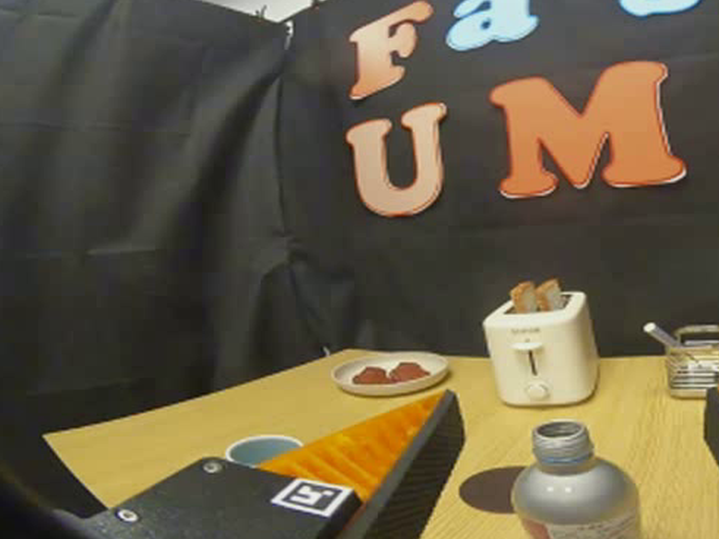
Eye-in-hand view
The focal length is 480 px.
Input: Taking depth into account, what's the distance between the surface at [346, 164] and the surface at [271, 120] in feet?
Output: 1.0 ft
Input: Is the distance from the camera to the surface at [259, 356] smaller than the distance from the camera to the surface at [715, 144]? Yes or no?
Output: no
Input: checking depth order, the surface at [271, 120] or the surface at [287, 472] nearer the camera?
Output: the surface at [287, 472]
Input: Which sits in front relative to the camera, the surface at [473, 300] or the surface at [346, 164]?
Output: the surface at [473, 300]
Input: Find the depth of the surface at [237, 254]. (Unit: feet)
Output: 4.1 ft
